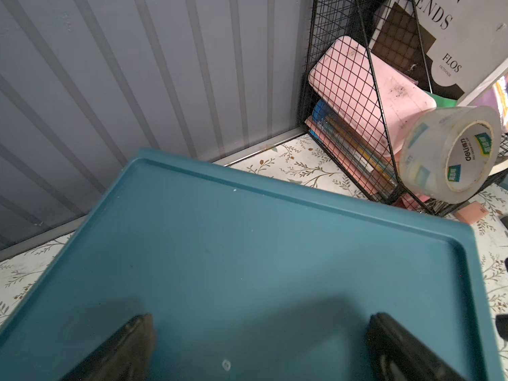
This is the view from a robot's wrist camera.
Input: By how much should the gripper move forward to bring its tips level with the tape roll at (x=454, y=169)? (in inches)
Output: 9.0 in
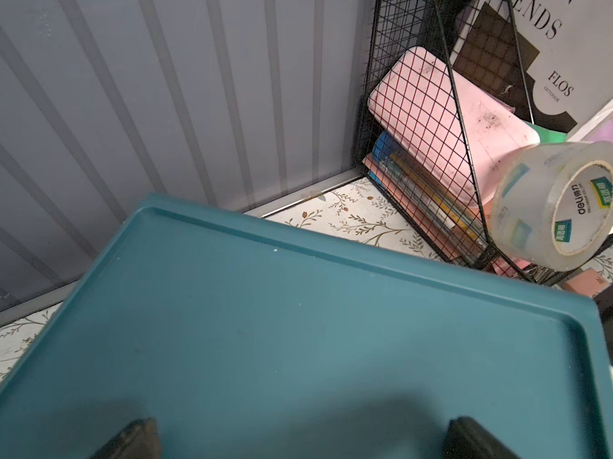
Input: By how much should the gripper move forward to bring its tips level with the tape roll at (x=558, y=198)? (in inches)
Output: 7.3 in
